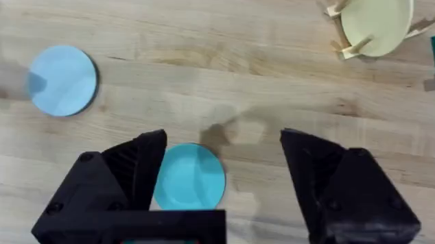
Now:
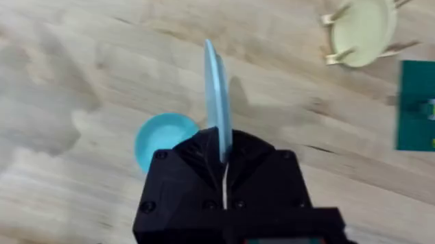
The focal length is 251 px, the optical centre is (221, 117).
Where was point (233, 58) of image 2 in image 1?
[238, 74]
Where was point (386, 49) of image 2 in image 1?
[410, 29]
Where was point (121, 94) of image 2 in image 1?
[127, 133]
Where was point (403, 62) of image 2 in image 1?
[432, 39]
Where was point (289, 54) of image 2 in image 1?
[299, 57]
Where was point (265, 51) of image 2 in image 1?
[271, 58]
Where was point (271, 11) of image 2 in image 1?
[269, 16]
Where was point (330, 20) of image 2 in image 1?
[336, 11]
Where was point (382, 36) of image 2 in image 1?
[403, 14]
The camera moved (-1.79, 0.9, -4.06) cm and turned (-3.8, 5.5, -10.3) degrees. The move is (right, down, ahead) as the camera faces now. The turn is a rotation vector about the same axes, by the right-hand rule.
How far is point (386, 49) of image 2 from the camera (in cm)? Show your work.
Match in image 1: (410, 29)
Lens distortion: small
Without the rotation = (410, 29) rotated by (3.8, -5.5, 10.3) degrees = (391, 48)
Disparity in x = 391 - 386 = 5 px, too small to triangulate
Depth by eye ≈ 43.4 cm
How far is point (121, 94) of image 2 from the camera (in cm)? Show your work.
Match in image 1: (127, 133)
Lens distortion: small
Without the rotation = (127, 133) rotated by (3.8, -5.5, 10.3) degrees = (99, 97)
Disparity in x = 99 - 121 = -22 px
Pixels from centre = 99 - 221 = -122 px
Depth = (focal length * move right - pixels from centre * move ahead) / disparity = (251 * (-1.79) - (-122) * (-4.06)) / (-22) = (-449.29 - 495.32) / (-22) = -944.61 / (-22) = 42.9 cm
